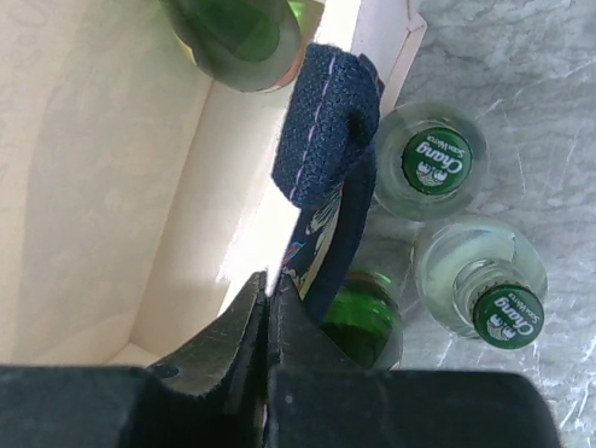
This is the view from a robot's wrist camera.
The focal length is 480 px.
> What distance separates the spot at pixel 384,220 from the spot at pixel 301,215? Give it in inches.
9.6 in
> I want to know how far the spot at pixel 501,39 is from the spot at pixel 111,137. Give it in inches.
10.6 in
> How far does the spot at pixel 111,137 lie from the point of view of this shot? Give it in inches.
10.8 in
> In terms of depth, which comes first from the camera: the spot at pixel 301,215 or the spot at pixel 545,162?
the spot at pixel 301,215
> Order the spot at pixel 384,220 and the spot at pixel 69,56 by distance to the camera: which is closest?
the spot at pixel 69,56
> What's the as-the-crow-flies distance from the spot at pixel 559,21 to the spot at pixel 545,162? Give it in inches.
3.7 in
> For this image, determine the depth of the spot at pixel 501,39. Give it in inches.
13.0 in
> Could you estimate how far the spot at pixel 559,21 is from the camera? Give it in inches.
12.7 in
